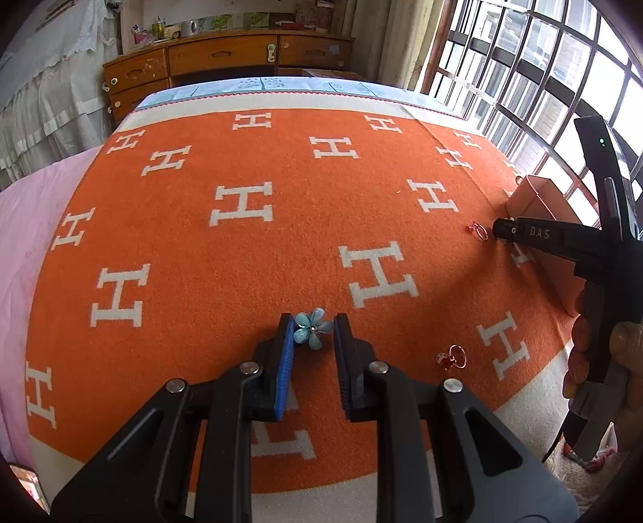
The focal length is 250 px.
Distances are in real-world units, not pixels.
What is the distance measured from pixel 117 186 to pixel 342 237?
22.1cm

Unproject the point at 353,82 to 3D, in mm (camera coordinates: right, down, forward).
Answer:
(82, -371, 442)

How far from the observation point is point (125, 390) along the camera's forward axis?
0.301ft

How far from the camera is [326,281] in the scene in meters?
0.15

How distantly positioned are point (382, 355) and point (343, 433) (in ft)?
0.16

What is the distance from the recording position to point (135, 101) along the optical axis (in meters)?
0.78

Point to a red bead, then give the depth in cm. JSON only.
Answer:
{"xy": [452, 358], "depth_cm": 11.9}

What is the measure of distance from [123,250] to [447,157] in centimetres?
36.8

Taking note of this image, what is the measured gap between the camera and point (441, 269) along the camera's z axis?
16.7 cm

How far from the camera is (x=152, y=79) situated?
72.9cm

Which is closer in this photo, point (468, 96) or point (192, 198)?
point (192, 198)

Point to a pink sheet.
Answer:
(24, 225)

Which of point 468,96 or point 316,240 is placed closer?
point 316,240

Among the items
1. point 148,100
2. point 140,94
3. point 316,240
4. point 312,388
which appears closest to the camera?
point 312,388

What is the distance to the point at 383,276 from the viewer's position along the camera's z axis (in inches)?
6.21

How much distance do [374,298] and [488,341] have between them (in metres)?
0.10

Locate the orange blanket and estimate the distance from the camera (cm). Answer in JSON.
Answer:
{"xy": [241, 282], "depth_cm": 14.3}

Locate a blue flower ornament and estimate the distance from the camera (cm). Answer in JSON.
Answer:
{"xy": [312, 331], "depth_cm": 12.5}

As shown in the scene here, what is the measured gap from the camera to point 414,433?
4.6cm

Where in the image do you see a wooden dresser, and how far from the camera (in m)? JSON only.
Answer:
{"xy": [225, 60], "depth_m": 0.793}

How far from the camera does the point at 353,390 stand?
0.07 meters

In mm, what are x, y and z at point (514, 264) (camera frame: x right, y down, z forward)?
(193, 11, 182)
